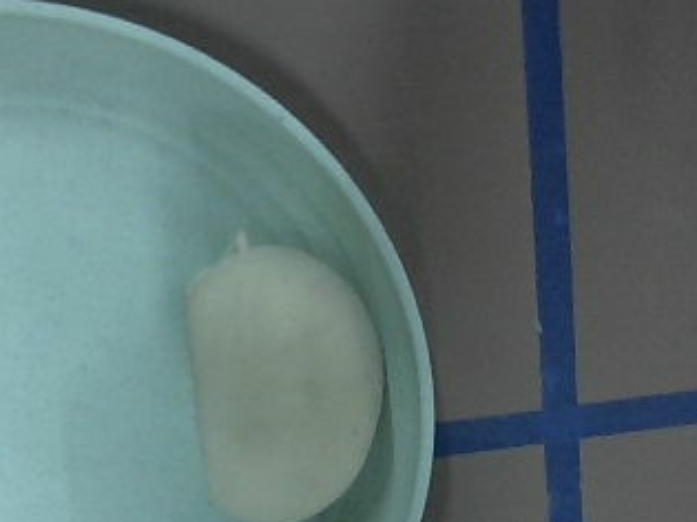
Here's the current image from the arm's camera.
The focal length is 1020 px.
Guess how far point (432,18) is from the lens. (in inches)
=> Around 10.3in
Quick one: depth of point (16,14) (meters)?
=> Around 0.225m
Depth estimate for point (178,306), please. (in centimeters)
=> Around 26.1cm
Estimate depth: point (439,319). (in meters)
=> Around 0.272m
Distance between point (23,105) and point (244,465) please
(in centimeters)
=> Around 10.1cm
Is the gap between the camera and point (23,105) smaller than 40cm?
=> Yes
